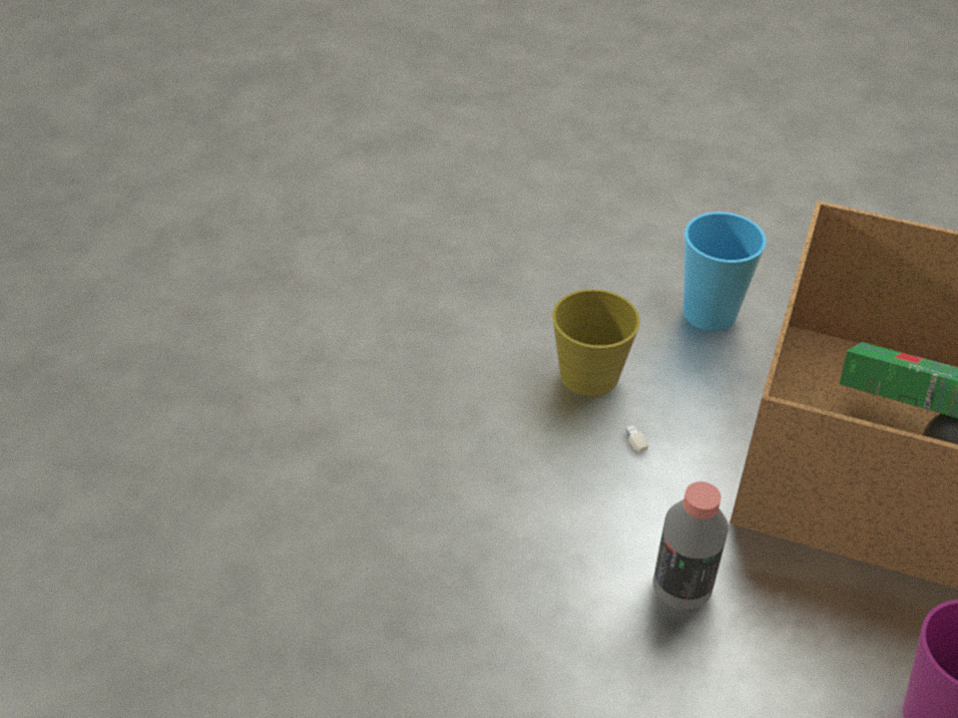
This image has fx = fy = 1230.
depth to the cup at 715,277 (meters)	1.29
the bottle at 691,547 / the spot at pixel 835,535 distance (meters)	0.17
camera range to the plug at 637,439 (meters)	1.22
camera range to the bottle at 691,547 (meters)	1.03
the spot at pixel 471,214 range from camera (meters)	1.50
the spot at pixel 702,301 depth (meters)	1.32
est. distance the cup at 715,277 to the plug at 637,439 (meters)	0.20
lens-to-spot at pixel 835,535 distance (meters)	1.12
